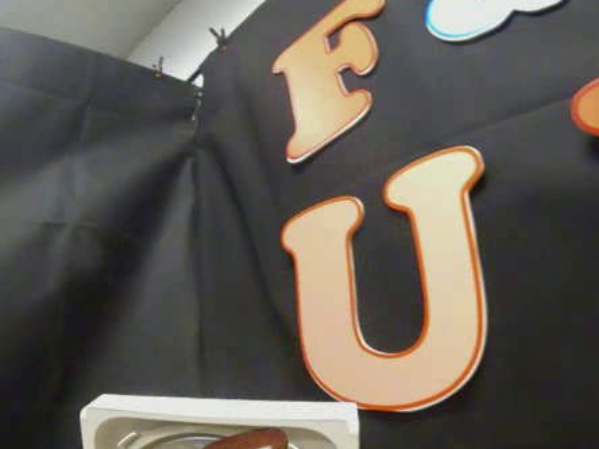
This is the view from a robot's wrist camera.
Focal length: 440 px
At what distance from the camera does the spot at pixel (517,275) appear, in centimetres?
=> Close to 23.9 cm.
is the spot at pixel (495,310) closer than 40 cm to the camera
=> yes
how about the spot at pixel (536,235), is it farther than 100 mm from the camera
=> yes
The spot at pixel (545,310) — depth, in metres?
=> It's about 0.223 m away.
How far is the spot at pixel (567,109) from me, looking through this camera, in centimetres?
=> That's 24.2 cm.
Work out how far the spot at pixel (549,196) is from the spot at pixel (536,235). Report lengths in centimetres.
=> ~2.9 cm
